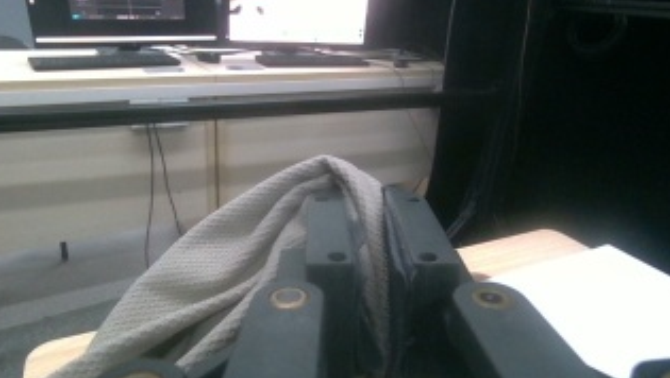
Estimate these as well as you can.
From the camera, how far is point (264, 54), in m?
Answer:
around 1.808 m
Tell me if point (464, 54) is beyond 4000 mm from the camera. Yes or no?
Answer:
no
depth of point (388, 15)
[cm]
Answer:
around 202.6 cm
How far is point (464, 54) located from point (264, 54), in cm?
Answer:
around 76.2 cm
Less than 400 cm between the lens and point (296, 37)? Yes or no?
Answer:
yes
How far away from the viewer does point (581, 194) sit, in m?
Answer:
around 1.464 m
